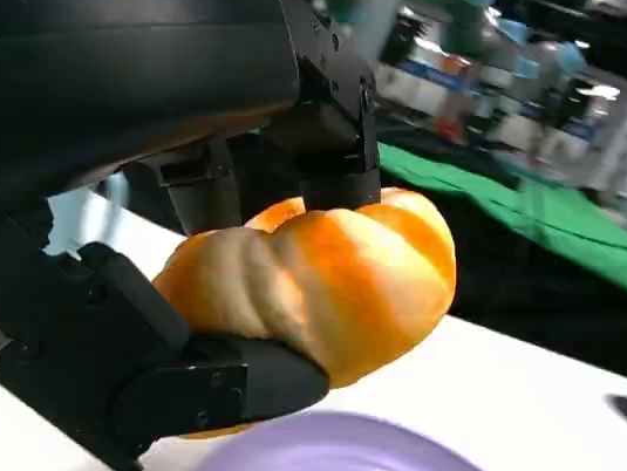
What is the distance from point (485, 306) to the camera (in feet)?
2.359

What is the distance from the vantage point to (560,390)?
0.441 metres

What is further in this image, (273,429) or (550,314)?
(550,314)

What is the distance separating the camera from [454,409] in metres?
0.351

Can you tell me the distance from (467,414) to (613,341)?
505 mm

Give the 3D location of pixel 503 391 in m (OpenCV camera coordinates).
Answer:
(0.165, 0.137, 0.403)

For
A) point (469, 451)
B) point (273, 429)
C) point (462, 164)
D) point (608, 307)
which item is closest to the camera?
point (273, 429)

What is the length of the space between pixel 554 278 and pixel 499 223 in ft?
0.393

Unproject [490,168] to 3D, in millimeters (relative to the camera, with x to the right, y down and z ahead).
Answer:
(409, -157, 1069)

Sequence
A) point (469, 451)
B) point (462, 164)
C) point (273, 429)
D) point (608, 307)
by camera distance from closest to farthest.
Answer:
point (273, 429) < point (469, 451) < point (608, 307) < point (462, 164)

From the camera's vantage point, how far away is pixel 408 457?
0.832 ft

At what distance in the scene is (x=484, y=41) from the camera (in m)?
1.022

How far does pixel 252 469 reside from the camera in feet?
0.705

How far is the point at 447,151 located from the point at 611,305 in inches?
18.44

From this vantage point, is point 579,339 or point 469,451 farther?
point 579,339

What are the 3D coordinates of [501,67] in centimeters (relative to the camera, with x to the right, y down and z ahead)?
(43.1, -38.9, 105.8)

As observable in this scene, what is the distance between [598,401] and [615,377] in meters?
0.093

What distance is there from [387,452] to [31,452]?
6.88 inches

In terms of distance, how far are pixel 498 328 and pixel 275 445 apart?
1.911 feet

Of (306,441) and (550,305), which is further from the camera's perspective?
(550,305)

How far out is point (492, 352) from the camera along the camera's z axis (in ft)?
1.536

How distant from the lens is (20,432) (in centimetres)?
21.0

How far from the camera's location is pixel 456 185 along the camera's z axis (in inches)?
29.02
